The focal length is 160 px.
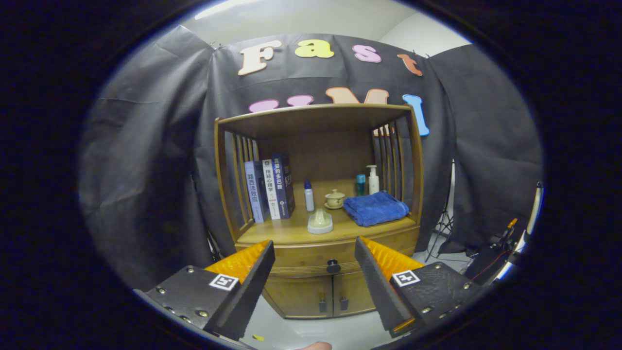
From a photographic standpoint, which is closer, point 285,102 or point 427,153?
point 285,102

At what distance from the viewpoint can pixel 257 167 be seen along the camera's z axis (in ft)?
1.78

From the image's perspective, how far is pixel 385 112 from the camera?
36.9 centimetres

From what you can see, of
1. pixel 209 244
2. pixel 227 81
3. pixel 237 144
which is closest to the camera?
pixel 237 144

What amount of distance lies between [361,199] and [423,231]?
74.9cm

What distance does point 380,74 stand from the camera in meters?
0.67

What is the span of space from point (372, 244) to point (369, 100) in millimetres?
833

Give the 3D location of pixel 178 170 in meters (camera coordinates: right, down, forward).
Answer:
(-0.578, -0.052, 0.492)

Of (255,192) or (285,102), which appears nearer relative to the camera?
(255,192)

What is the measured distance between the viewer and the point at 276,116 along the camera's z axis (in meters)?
0.37

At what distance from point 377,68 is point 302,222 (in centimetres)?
103.7

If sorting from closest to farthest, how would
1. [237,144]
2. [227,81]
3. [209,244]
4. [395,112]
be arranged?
[395,112]
[237,144]
[227,81]
[209,244]

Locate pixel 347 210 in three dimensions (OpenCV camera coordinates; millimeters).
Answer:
(115, 113, 522)

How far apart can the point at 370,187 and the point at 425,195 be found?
0.46m

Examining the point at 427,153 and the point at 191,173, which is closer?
the point at 191,173

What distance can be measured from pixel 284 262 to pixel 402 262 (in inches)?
14.91

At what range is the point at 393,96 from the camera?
27.64 inches

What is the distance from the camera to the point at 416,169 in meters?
0.39

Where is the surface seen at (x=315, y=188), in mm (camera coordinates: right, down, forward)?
(8, 36, 722)

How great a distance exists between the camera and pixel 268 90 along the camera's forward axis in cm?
62.7

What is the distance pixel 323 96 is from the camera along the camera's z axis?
0.67 meters

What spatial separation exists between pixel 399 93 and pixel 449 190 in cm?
82.4

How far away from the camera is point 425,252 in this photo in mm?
994
